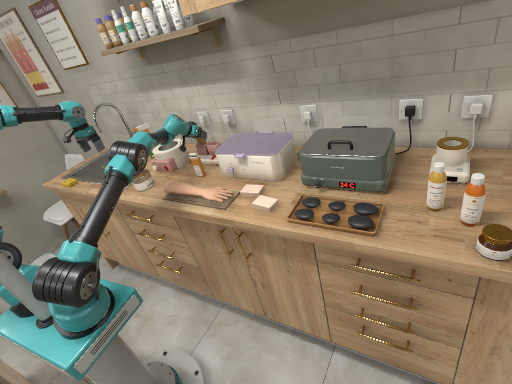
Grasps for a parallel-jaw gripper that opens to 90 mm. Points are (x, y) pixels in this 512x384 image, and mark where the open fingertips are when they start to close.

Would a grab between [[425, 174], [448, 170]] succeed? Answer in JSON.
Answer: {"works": true}

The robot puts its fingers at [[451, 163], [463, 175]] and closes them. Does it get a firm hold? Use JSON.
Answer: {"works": false, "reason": "misses"}

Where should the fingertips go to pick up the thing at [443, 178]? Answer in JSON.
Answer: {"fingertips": [[422, 174], [453, 172]]}

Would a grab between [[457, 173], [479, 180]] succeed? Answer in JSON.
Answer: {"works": false, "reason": "misses"}

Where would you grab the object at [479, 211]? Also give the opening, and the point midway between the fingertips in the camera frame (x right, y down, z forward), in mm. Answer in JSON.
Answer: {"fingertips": [[466, 183], [486, 188]], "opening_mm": 47, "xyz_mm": [586, -17, 783]}

